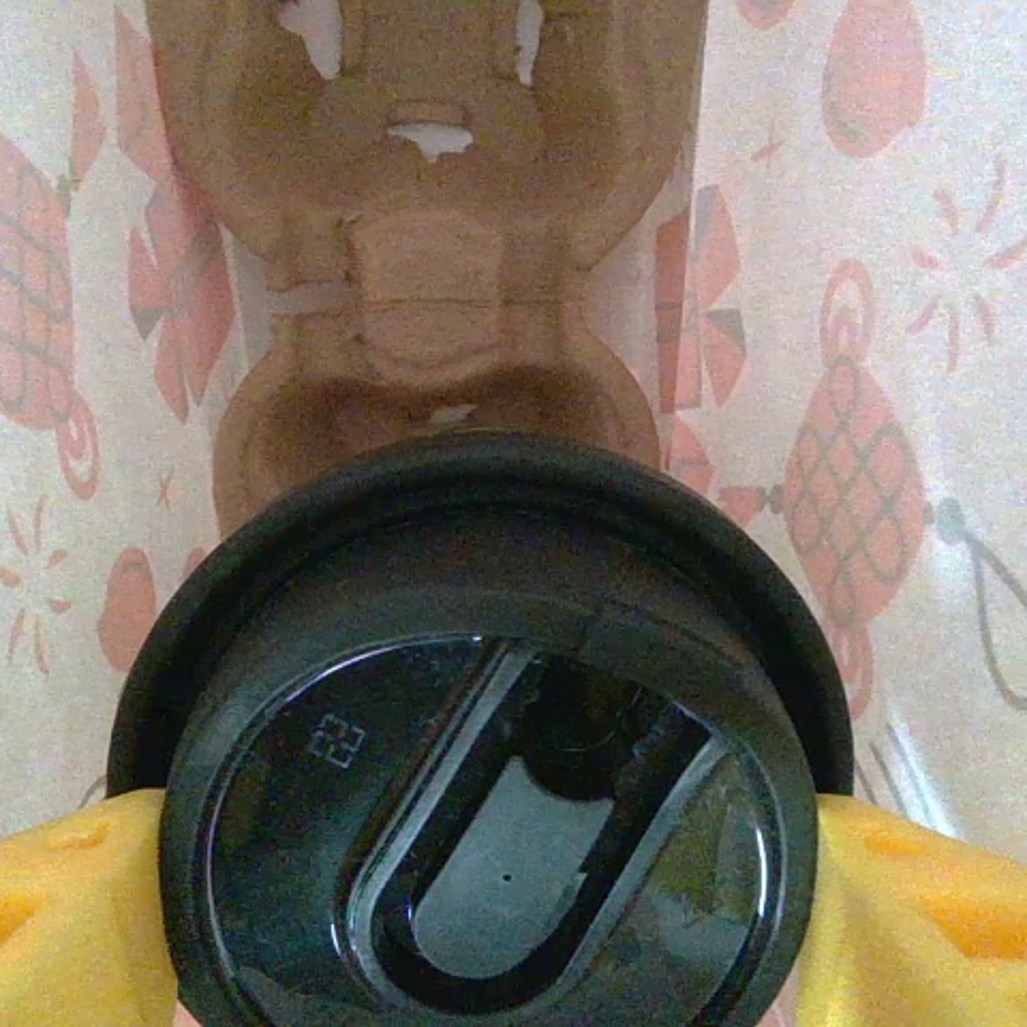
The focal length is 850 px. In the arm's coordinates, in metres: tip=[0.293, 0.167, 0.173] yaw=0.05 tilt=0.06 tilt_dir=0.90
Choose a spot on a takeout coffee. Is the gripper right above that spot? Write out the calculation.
Takeout coffee: at (491, 794)
Where the gripper would land: (484, 845)
Offset right in the image ≈ 0.000 m
Offset up in the image ≈ 0.014 m
Image right, in the arm's axes = (cos(yaw), sin(yaw)) = (cos(0.05), sin(0.05)) = (0.999, 0.050)
Image up, in the arm's axes = (-sin(yaw), cos(yaw)) = (-0.050, 0.999)
Move = offset right × image right + offset up × image up = 0.000 × (0.999, 0.050) + 0.014 × (-0.050, 0.999) = (-0.001, 0.014) m
Target = tip + move = (0.293, 0.167) + (-0.001, 0.014) = (0.292, 0.181) m
Length of the move = √((-0.001)² + 0.014²) = 0.014 m
Lined up (within 0.02 m)? 0.014 < 0.02, so yes
